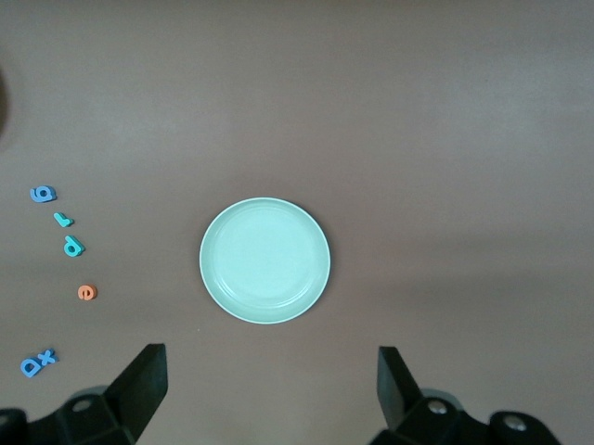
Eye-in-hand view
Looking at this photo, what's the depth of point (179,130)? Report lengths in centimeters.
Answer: 54.0 centimeters
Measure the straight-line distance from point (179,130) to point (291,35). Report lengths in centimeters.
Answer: 21.5 centimeters
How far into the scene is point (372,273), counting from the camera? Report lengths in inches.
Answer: 22.3 inches
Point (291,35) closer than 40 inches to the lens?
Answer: yes
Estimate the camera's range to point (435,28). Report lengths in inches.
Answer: 20.0 inches
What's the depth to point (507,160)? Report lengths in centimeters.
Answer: 53.3 centimeters
